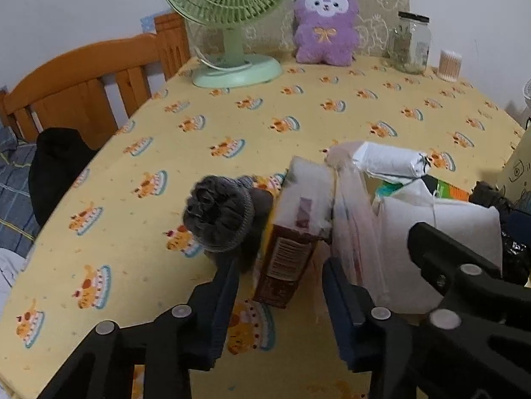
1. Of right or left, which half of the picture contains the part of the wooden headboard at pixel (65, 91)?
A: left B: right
A
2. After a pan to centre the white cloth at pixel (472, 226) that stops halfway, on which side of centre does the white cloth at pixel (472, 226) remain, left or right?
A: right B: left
A
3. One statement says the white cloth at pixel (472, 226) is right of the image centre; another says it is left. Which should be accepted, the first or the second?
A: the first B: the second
A
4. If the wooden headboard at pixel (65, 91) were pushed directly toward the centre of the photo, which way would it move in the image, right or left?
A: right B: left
A
